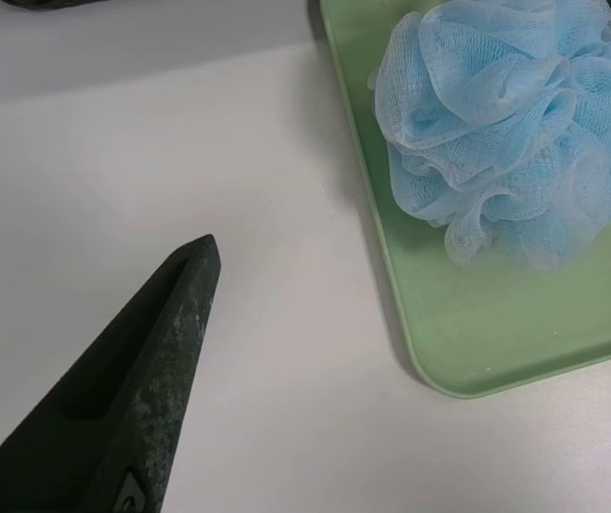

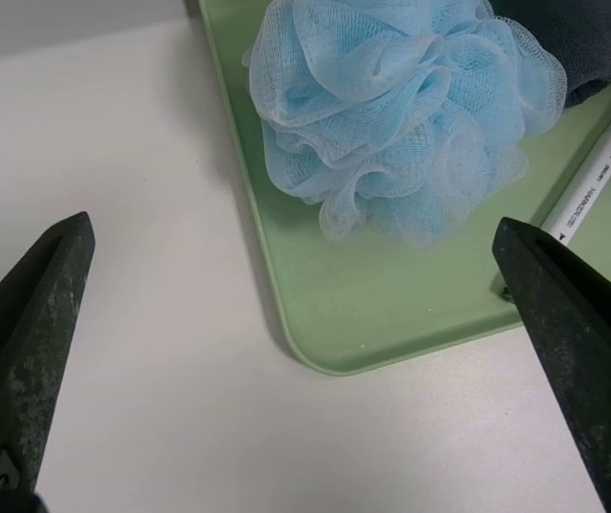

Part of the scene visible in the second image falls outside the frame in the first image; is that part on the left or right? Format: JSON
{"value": "right"}
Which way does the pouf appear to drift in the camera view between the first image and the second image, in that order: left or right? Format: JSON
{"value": "left"}
